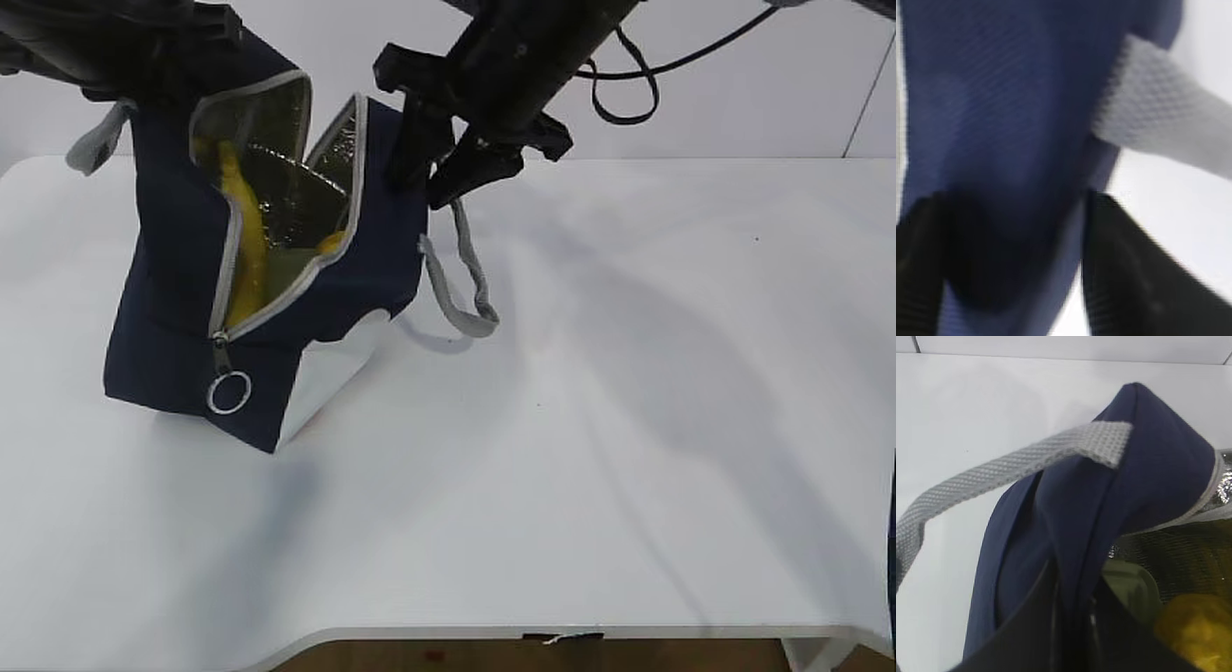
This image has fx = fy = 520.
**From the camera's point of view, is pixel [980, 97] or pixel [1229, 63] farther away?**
Pixel [1229, 63]

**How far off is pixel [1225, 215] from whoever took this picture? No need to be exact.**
Around 265 mm

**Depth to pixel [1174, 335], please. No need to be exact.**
Around 71 mm

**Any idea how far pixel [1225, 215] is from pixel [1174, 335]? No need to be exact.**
Around 204 mm

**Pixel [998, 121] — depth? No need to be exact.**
Around 111 mm

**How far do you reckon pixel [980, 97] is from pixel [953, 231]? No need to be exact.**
Around 33 mm

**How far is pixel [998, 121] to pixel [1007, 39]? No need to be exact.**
Around 18 mm

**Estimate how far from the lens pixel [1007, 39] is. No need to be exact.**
Around 106 mm

